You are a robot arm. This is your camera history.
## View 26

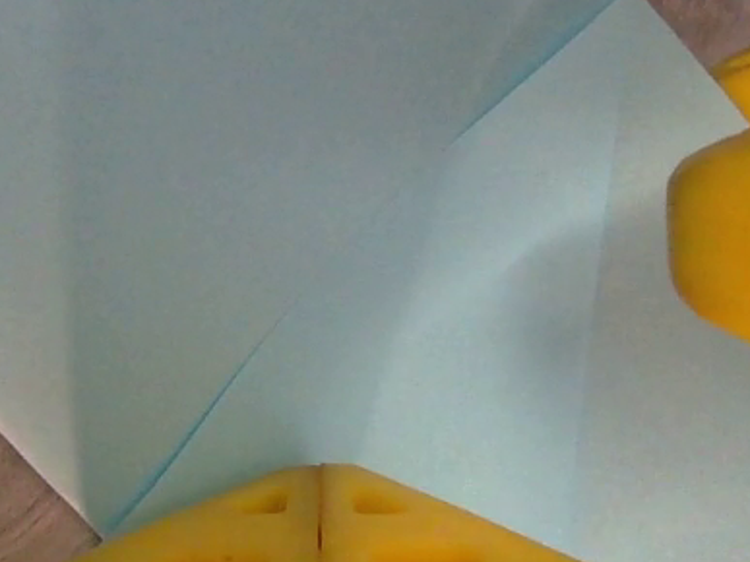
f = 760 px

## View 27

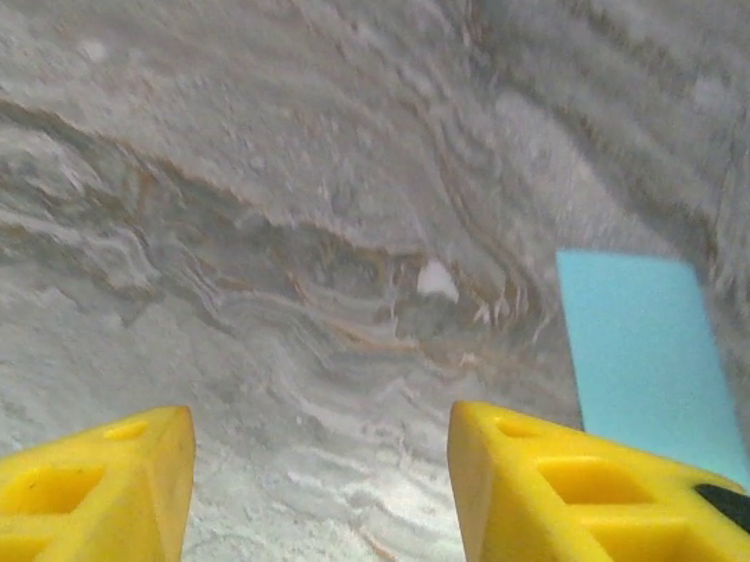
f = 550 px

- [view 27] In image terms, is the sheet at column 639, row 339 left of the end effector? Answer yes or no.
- No
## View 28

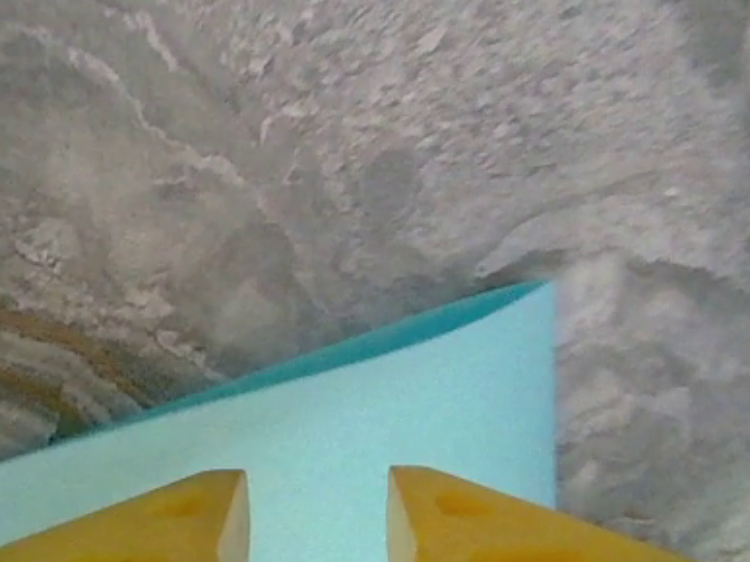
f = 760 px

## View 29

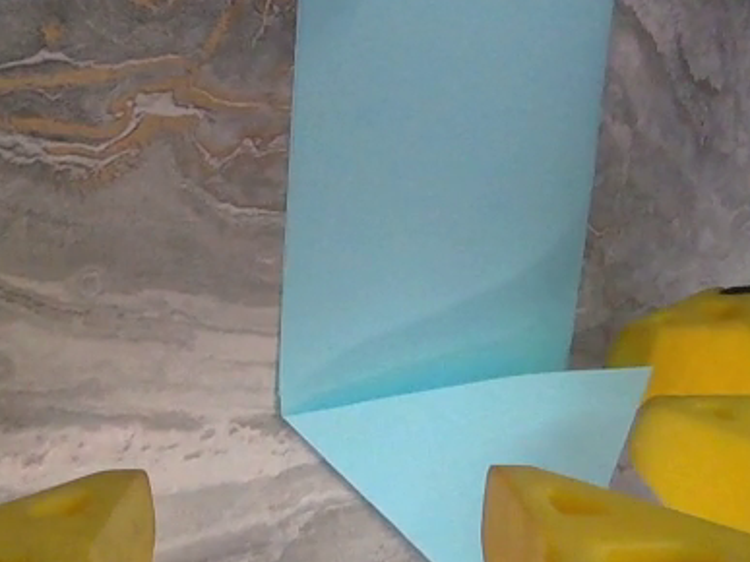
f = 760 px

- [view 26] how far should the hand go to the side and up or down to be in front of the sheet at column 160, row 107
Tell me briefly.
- About 17 mm left and 48 mm up.
